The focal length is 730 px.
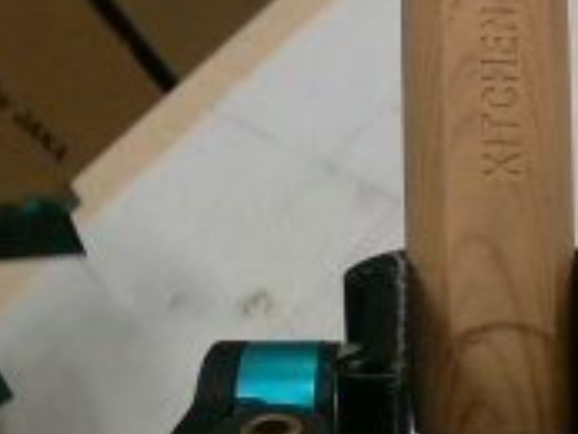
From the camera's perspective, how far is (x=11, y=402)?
396mm

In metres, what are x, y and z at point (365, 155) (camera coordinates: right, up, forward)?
(0.041, 0.031, 0.378)

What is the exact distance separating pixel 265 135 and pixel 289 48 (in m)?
0.09

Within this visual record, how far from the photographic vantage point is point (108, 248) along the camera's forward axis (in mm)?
448

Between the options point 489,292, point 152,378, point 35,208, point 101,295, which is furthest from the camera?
point 101,295

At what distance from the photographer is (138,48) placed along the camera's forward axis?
6.085 ft

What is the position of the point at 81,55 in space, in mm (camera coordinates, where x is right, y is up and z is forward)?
(-459, 365, 1806)

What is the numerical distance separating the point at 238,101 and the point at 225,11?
4.887 feet

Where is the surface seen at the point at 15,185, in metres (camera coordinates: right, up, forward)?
(-0.630, 0.068, 1.855)

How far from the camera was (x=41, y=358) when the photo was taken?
408 mm

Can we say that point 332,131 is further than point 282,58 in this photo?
No

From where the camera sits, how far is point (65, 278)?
1.477ft

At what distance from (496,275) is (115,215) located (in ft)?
1.34

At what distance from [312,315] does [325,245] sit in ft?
0.13

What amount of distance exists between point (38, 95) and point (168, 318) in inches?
60.95

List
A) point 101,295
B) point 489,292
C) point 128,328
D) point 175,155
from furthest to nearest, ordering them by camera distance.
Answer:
1. point 175,155
2. point 101,295
3. point 128,328
4. point 489,292

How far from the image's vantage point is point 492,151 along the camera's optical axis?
0.09m

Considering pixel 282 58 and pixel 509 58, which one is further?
pixel 282 58

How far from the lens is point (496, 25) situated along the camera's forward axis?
3.61 inches

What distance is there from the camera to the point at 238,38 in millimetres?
589

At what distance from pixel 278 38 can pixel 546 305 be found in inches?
18.93

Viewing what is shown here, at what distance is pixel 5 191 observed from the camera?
184.9 centimetres

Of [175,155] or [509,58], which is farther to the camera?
[175,155]
